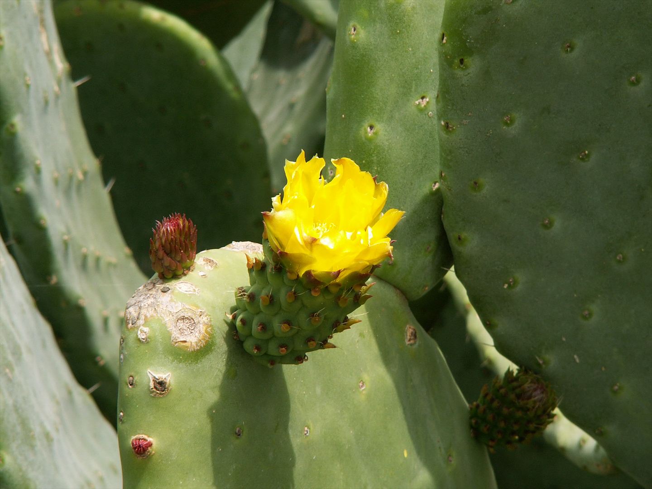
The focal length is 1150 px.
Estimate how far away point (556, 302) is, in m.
0.59
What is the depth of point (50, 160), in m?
0.66
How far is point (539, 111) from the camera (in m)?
0.55
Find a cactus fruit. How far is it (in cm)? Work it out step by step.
Location: (313, 261)
Edge pixels: (262, 362), (358, 169)
Apparent size = √((358 - 262)² + (362 - 169)²) = 216 px
True size ≈ 8.4 cm
Distance = focal length · true size / apparent size = 1150 · 8.4 / 216 = 44.7 cm
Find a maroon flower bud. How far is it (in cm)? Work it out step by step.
Location: (173, 246)
Edge pixels: (165, 278), (180, 214)
Apparent size = √((180 - 165)² + (278 - 214)²) = 66 px
True size ≈ 2.7 cm
Distance = focal length · true size / apparent size = 1150 · 2.7 / 66 = 47.0 cm
